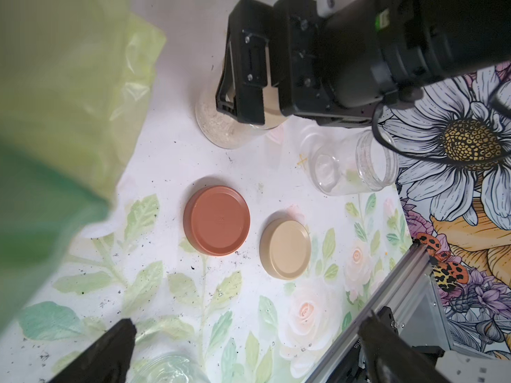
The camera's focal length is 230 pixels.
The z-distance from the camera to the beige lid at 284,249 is 33 centimetres.
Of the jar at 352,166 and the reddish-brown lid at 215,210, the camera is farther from the jar.
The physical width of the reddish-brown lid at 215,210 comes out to 8 centimetres.
